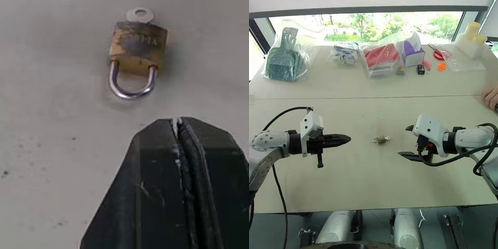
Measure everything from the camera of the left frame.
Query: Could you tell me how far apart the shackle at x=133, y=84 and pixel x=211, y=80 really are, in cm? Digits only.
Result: 3.5
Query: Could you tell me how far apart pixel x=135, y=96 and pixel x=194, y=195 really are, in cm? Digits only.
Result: 13.1
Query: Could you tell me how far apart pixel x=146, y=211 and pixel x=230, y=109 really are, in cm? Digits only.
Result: 14.3
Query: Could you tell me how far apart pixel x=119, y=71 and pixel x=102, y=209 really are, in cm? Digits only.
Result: 14.1
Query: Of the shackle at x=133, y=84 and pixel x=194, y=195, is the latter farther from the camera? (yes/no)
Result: No.
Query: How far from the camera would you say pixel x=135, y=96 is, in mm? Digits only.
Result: 201
